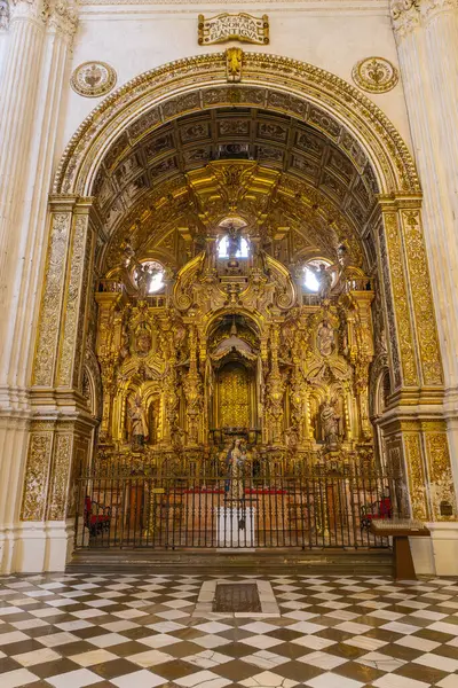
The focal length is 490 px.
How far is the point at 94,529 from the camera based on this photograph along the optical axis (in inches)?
380

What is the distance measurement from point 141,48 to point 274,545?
11.1m

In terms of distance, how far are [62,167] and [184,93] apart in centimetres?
337

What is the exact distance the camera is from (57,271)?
9438 millimetres

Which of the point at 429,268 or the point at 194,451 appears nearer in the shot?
the point at 429,268

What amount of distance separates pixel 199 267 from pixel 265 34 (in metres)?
7.00

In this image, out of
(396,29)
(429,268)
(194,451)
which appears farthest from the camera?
(194,451)

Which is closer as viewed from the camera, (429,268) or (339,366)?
(429,268)

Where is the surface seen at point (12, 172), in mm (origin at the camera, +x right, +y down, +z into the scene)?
(-4174, -3293, 9336)

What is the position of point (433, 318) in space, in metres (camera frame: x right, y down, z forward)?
(3.80, -0.48, 9.03)

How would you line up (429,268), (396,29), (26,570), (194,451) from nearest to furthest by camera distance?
(26,570), (429,268), (396,29), (194,451)

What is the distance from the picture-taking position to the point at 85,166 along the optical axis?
1031 cm

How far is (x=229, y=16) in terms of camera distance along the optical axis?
37.3 feet

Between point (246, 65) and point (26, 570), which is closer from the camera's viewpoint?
point (26, 570)

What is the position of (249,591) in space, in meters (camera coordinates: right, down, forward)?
(0.26, 3.17, 6.24)

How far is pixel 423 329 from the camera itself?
9000mm

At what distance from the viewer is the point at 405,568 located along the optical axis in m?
7.20

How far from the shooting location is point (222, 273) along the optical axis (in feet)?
53.0

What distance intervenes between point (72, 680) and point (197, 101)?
1162cm

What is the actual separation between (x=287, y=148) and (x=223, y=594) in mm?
12083

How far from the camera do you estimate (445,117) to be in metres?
9.58

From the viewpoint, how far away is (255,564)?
7727mm

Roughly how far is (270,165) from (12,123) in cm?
818
